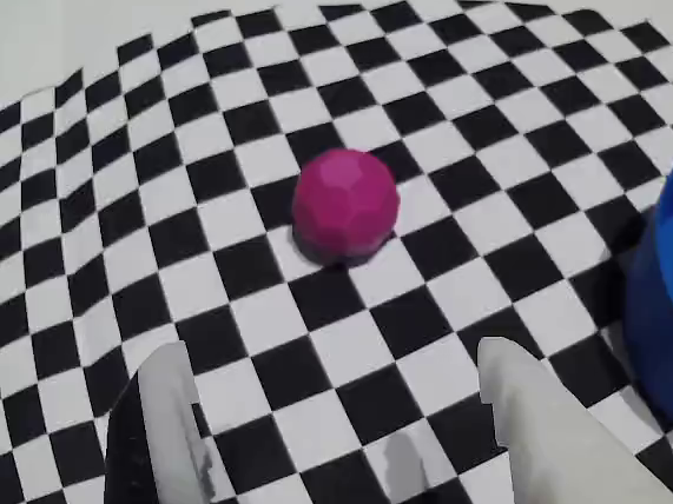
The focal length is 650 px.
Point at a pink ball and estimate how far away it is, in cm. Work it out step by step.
Pixel: (347, 194)
Edges: (338, 256), (353, 151)
Span in the image = √((353 − 338)² + (256 − 151)²) = 106 px
True span ≈ 3.2 cm
Depth = focal length × true span / span in the image = 650 × 3.2 / 106 = 19.6 cm
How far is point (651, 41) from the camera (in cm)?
27.3
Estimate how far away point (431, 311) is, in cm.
20.0
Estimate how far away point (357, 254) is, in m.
0.201
